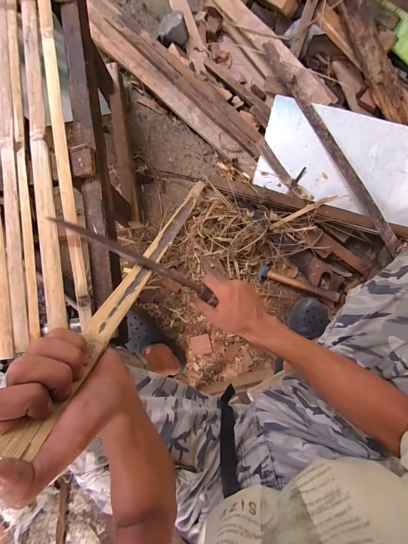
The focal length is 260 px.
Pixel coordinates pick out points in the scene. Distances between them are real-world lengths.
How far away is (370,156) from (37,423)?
0.964 metres

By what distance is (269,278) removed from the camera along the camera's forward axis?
83.0 centimetres

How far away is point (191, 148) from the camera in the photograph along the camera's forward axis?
2.956ft

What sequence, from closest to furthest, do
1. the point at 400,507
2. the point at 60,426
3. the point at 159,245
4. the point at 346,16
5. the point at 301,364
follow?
the point at 60,426 → the point at 400,507 → the point at 301,364 → the point at 159,245 → the point at 346,16

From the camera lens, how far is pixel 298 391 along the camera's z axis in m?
0.474

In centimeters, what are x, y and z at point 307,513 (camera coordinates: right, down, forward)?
(11.0, 25.9, 27.3)

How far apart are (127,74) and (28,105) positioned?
0.541 m

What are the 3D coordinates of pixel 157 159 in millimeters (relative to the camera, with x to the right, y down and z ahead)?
(-165, -398, 905)

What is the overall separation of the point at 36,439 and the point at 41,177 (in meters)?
0.518

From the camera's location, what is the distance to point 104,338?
25.6 cm

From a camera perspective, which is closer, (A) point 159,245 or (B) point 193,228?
(A) point 159,245

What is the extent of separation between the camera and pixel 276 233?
81.1 cm

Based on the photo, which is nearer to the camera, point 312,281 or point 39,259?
point 39,259

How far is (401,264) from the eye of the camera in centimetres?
40.5

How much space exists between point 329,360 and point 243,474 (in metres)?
0.213

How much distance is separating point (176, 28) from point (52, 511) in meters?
1.651

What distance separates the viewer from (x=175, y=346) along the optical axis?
2.799 ft

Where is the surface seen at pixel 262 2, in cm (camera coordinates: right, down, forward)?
(19.5, -89.1, 84.4)

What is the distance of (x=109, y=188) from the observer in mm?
585

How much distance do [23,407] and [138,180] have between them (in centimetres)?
83.4

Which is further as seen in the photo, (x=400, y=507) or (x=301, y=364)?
(x=301, y=364)

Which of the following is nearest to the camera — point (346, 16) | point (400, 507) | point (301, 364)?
point (400, 507)

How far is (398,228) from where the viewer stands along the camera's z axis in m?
0.760
